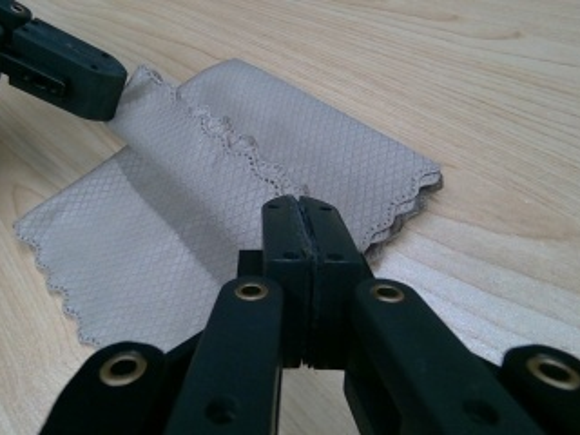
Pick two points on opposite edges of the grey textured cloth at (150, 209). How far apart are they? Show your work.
Real size ≈ 14.3 cm
Edges: (38, 264), (345, 115)
Size in pixels = √((345 − 38)² + (264 − 115)²) = 341 px
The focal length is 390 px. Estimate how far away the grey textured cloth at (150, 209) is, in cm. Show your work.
Depth = focal length × real size ÷ size in pixels = 390 × 14.3 ÷ 341 = 16.4 cm
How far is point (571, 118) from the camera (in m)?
0.161
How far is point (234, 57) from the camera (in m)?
0.227
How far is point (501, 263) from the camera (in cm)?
13.2
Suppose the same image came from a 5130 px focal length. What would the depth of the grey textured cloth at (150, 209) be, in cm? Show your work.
Depth = focal length × real size ÷ size in pixels = 5130 × 14.3 ÷ 341 = 215.1 cm
